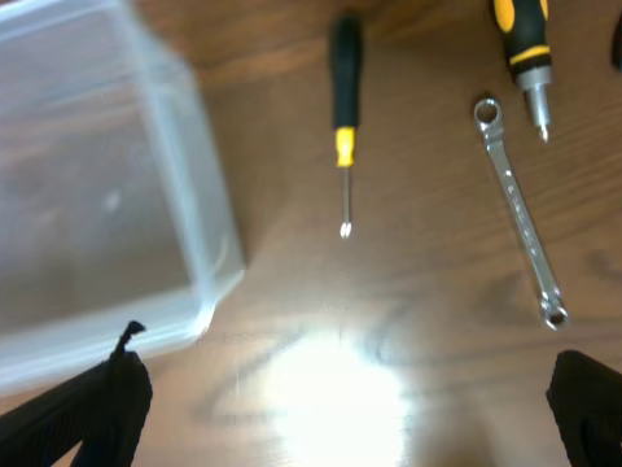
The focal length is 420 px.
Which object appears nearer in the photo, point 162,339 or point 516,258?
point 516,258

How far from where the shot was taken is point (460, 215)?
0.289 m

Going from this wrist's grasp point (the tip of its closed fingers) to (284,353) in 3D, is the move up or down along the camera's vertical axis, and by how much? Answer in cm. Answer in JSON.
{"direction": "down", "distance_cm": 5.6}

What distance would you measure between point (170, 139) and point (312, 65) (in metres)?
0.115

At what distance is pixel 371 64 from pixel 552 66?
12.3 centimetres

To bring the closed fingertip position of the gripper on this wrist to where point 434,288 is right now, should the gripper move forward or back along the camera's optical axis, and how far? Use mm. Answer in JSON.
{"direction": "forward", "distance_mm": 202}

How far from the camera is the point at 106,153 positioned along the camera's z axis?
0.320 metres

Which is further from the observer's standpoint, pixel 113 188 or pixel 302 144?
pixel 113 188

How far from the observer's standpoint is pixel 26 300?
1.127ft

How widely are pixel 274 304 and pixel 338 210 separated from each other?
85mm

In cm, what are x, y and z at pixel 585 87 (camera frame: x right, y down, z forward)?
(18.6, -9.9, 26.7)

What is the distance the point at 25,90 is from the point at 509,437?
441mm

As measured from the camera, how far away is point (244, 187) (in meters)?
0.311

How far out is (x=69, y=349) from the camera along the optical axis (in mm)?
344

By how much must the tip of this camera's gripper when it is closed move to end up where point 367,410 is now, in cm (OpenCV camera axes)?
(3.5, 9.8, 21.9)

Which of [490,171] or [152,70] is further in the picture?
[152,70]

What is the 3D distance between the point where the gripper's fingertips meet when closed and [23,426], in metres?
0.058

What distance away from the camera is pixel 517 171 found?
280 millimetres

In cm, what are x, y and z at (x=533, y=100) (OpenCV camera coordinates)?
(14.7, -8.8, 26.4)

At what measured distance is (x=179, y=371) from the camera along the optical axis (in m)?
0.333

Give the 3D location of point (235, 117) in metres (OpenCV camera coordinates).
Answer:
(-0.054, -0.083, 0.307)

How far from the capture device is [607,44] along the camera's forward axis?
26.3 centimetres

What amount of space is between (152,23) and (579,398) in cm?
33.9

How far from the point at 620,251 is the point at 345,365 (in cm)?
21.1

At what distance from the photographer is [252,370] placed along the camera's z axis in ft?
1.062
